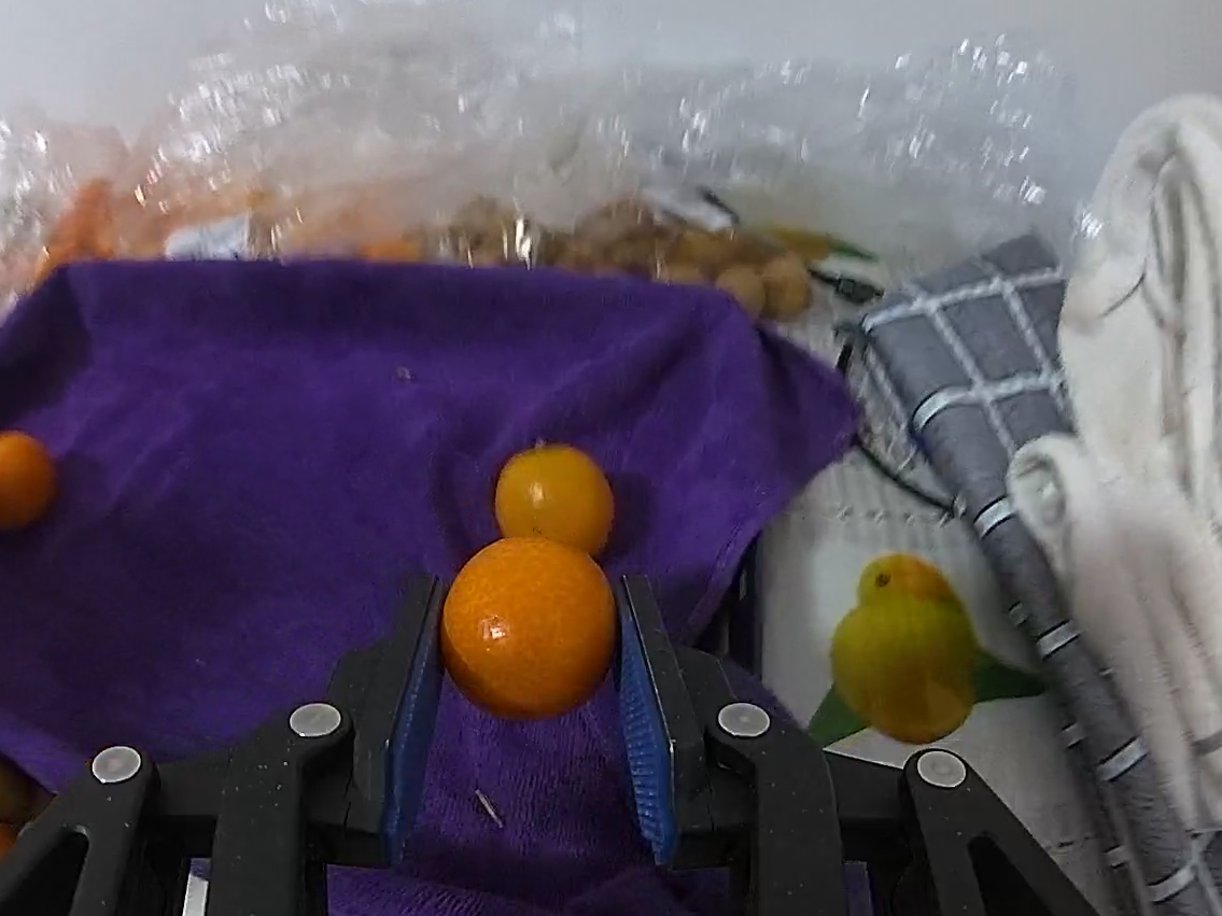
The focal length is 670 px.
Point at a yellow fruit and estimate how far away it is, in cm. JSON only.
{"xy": [907, 643], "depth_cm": 16.6}
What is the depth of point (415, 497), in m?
0.205
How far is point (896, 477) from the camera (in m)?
0.209
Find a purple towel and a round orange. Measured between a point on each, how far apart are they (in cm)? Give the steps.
Purple towel: pixel (267, 438), depth: about 22.9 cm
Round orange: pixel (530, 618), depth: about 10.1 cm
Gap across the image: about 9.9 cm
Depth gap = 22.9 - 10.1 = 12.8 cm
Total distance = sqrt(gap across the image^2 + depth gap^2) = sqrt(9.9^2 + 12.8^2) = 16.2 cm
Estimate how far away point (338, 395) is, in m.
0.243
